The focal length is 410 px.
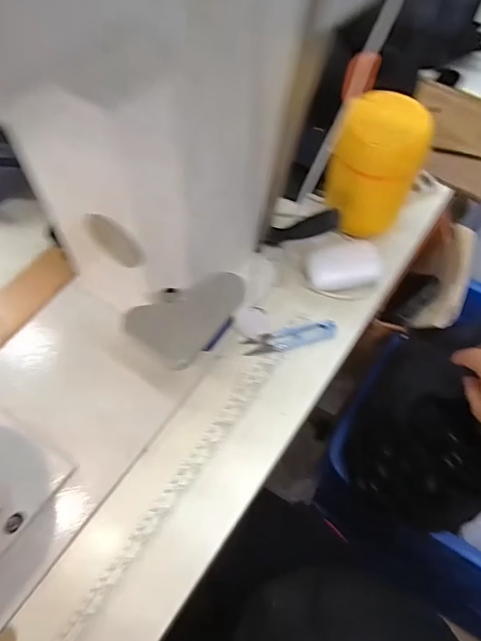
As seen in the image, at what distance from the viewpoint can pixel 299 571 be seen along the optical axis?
0.422 meters

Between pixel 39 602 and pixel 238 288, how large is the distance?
0.312 meters

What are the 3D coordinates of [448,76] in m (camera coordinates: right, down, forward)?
(0.302, -0.339, 0.644)

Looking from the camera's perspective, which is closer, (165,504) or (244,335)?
(165,504)

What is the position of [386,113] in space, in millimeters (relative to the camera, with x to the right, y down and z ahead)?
(137, -186, 415)

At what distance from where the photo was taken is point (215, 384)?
1.377 feet

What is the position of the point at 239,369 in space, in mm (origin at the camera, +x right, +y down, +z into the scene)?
(0, 56, 427)

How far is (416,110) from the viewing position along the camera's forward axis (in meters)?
0.413

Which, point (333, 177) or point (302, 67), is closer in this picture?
point (302, 67)

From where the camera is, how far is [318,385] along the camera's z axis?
41.2 centimetres

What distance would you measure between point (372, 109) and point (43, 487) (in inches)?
18.14

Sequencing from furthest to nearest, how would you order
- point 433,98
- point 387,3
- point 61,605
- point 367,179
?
point 433,98 > point 367,179 > point 387,3 > point 61,605

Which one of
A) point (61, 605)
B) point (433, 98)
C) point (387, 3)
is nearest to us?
point (61, 605)

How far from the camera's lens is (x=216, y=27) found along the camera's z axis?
0.203 metres

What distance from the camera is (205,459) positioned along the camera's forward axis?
1.234 ft

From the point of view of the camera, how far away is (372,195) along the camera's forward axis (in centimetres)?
46.1

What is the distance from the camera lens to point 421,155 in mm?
430

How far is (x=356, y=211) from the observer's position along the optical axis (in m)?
0.481

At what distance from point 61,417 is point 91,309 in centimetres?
11.3

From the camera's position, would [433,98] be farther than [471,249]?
Yes

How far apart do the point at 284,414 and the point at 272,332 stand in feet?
0.308

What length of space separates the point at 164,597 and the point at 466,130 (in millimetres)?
656

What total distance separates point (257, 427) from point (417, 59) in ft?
1.506
